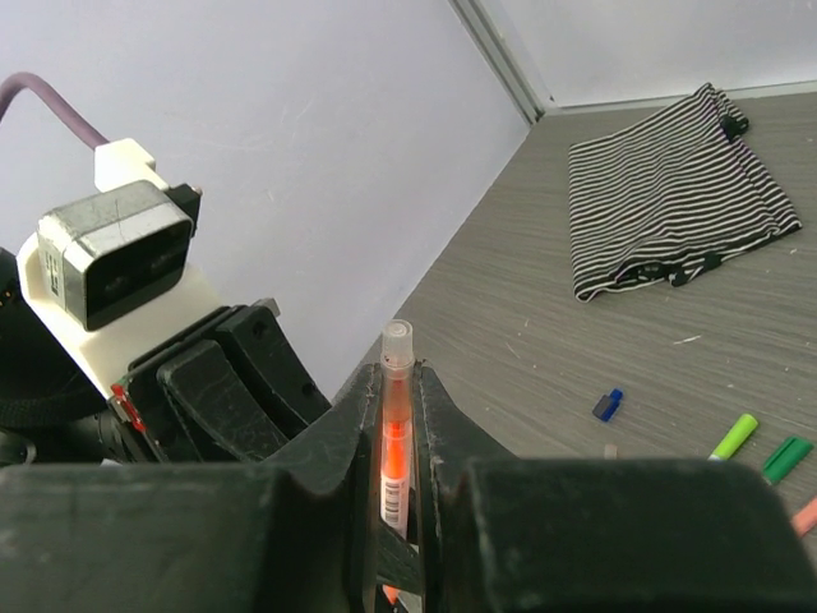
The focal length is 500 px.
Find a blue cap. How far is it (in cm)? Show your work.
Pixel: (608, 405)
Opposite edges: (598, 418), (618, 389)
Apparent size = sqrt((618 - 598)**2 + (418 - 389)**2) = 35 px
Real size ~ 3.5 cm
Distance from the camera = focal length * real size / apparent size = 500 * 3.5 / 35 = 50.0 cm
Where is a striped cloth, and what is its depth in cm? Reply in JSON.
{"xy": [677, 192], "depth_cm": 56.6}
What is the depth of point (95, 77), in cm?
58.1
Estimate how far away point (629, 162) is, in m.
0.65
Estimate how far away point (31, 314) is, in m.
0.21
